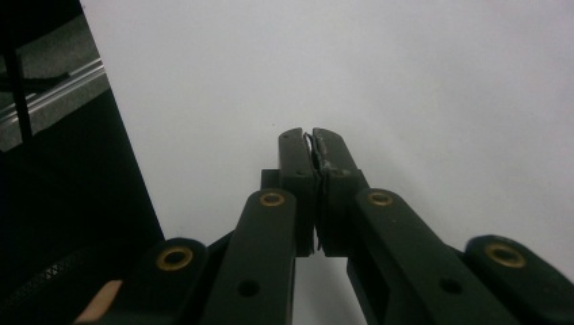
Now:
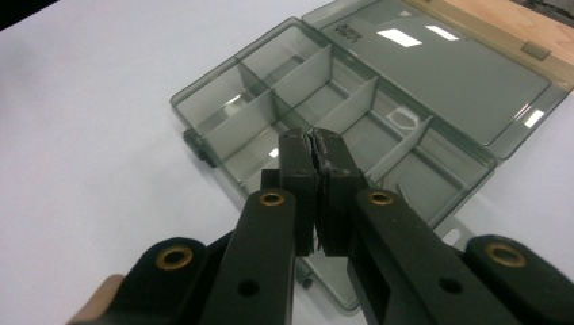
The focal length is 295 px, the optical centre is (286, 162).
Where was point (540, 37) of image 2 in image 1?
out of view
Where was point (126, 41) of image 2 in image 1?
out of view
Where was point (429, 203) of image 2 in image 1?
out of view
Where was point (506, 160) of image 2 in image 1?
out of view
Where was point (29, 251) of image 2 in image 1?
[256, 22]
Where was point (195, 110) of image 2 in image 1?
out of view
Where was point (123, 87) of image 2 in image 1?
out of view
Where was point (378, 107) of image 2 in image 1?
out of view
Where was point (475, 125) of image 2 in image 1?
out of view
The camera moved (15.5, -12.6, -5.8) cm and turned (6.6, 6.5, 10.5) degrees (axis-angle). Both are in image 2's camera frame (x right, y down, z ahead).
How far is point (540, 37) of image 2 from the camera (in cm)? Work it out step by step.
In image 1: out of view, so can't triangulate
Estimated depth ≈ 26.2 cm
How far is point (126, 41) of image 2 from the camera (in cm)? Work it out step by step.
In image 1: out of view, so can't triangulate
Estimated depth ≈ 33.5 cm
